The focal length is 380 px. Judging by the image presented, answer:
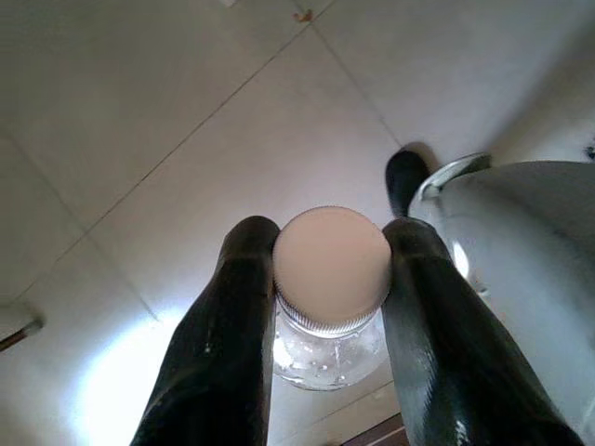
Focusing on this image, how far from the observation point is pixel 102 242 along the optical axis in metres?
0.749

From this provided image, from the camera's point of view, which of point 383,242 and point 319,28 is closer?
point 383,242

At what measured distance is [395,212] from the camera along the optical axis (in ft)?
2.038

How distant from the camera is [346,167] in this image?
626 mm

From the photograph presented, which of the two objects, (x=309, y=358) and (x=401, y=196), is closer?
(x=309, y=358)

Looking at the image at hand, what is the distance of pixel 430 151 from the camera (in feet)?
1.969

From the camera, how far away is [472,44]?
55.3 cm

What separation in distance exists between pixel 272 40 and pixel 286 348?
593 mm

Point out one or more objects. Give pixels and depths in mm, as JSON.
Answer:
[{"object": "pale round cap", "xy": [331, 268], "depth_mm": 82}]

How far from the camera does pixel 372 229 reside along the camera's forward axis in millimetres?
87

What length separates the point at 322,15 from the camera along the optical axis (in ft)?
1.891

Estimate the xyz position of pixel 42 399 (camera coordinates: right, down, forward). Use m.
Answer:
(-0.605, 0.415, 0.884)

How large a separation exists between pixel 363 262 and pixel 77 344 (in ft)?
3.064

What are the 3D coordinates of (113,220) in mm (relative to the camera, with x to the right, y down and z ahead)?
(-361, -4, 731)

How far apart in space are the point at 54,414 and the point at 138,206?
0.584 metres

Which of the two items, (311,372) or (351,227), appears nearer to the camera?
(351,227)

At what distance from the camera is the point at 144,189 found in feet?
2.294

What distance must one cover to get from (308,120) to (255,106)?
92 mm
